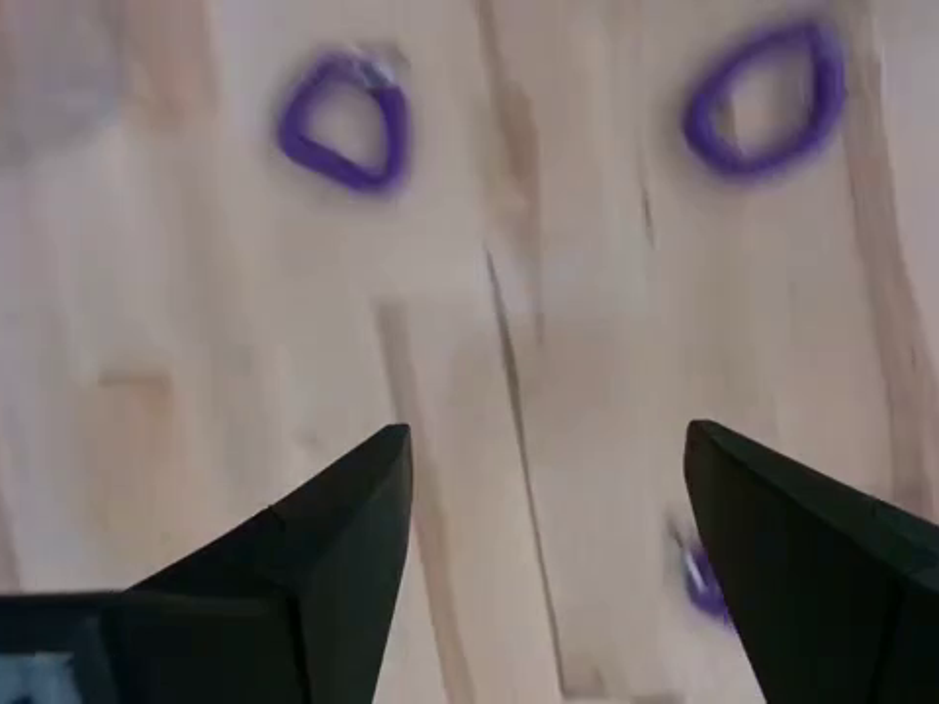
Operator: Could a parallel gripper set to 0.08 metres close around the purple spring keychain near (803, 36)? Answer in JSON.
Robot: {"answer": true}
